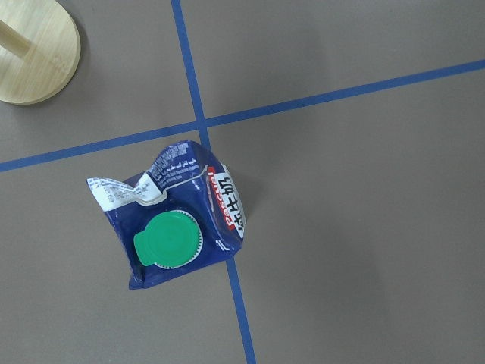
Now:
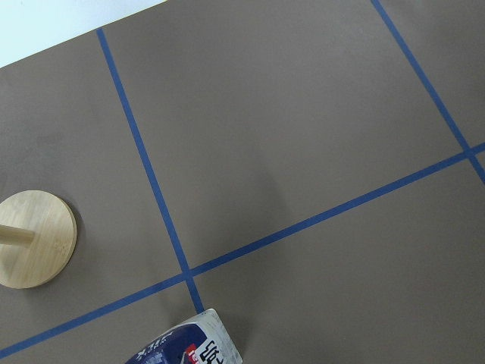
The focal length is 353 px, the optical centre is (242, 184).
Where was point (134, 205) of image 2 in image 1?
[151, 34]
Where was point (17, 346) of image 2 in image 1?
[1, 165]
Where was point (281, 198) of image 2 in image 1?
[322, 59]
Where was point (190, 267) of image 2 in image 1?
[205, 117]
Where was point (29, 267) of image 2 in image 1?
[22, 80]
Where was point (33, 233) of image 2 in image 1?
[29, 42]
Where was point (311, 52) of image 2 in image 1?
out of view
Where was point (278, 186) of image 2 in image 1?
[321, 46]
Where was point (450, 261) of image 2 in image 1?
out of view
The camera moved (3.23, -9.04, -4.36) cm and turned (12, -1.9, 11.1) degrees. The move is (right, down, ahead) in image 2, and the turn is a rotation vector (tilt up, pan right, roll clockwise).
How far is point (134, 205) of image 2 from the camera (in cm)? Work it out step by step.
Match in image 1: (151, 34)
Lens distortion: small
With the camera's turn undone = (151, 34) rotated by (-12, 1.9, -11.1) degrees = (150, 133)
Shift in y = 133 - 205 = -72 px
Pixels from centre = 133 - 184 = -51 px
Depth = (focal length * move down - pixels from centre * move ahead) / shift = (353 * (-9.04) - (-51) * (-4.36)) / (-72) = (-3191.12 - 222.36) / (-72) = -3413.48 / (-72) = 47.4 cm
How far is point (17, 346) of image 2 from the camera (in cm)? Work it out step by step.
Match in image 1: (1, 165)
Lens distortion: small
With the camera's turn undone = (1, 165) rotated by (-12, 1.9, -11.1) degrees = (20, 285)
Shift in y = 285 - 346 = -61 px
Pixels from centre = 285 - 184 = 101 px
Depth = (focal length * move down - pixels from centre * move ahead) / shift = (353 * (-9.04) - 101 * (-4.36)) / (-61) = (-3191.12 - (-440.36)) / (-61) = -2750.76 / (-61) = 45.1 cm
